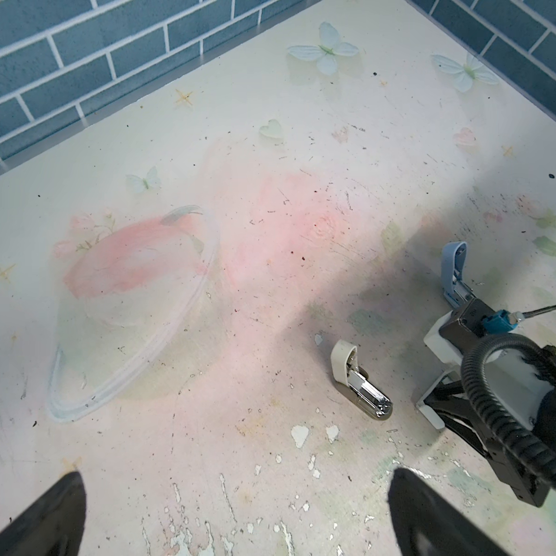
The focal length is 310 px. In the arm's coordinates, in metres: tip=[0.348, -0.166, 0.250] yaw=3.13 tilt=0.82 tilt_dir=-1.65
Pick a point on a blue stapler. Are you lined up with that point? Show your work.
Blue stapler: pixel (454, 269)
Going straight down, the gripper lands at: (213, 444)
Gap right in the picture ≈ 0.270 m
Gap up in the picture ≈ 0.171 m
Picture right, in the arm's axes = (cos(yaw), sin(yaw)) = (cos(3.13), sin(3.13)) = (-1.000, 0.012)
Picture up, in the arm's axes = (-sin(yaw), cos(yaw)) = (-0.012, -1.000)
Move = gap right × picture right + gap up × picture up = 0.270 × (-1.000, 0.012) + 0.171 × (-0.012, -1.000) = (-0.272, -0.168) m
New position = tip + move = (0.348, -0.166) + (-0.272, -0.168) = (0.076, -0.334) m
Distance to move = √((-0.272)² + (-0.168)²) = 0.320 m
Lined up (within 0.02 m)? 0.320 ≥ 0.02, so no
